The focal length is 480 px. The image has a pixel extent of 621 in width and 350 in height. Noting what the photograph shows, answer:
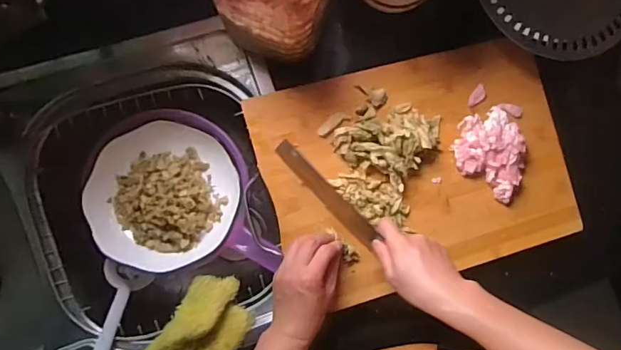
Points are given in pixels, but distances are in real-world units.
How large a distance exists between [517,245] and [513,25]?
0.941 ft

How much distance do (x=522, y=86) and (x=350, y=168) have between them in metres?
0.26

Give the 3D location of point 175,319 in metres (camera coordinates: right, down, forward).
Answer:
(-0.157, 0.175, 0.607)

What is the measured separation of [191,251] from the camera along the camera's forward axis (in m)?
0.65

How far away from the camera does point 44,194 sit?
2.138ft

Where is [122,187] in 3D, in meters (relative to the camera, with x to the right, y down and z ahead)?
(-0.240, 0.016, 0.676)

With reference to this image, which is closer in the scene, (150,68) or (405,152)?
(405,152)

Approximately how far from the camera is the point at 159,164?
0.66 metres

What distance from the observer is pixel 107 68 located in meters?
0.64

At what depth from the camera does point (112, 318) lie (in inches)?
25.37

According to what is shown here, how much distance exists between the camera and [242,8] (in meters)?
0.56

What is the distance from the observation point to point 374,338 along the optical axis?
77.6cm

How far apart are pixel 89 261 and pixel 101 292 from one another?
0.04 m

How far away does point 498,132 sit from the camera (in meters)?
0.59

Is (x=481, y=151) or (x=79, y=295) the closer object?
(x=481, y=151)

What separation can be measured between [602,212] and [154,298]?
70.0 cm

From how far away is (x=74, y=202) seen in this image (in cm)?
66.2

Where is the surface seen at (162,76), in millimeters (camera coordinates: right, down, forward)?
(-184, -126, 657)

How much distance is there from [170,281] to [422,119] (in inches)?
17.17

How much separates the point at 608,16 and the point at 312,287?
20.36 inches
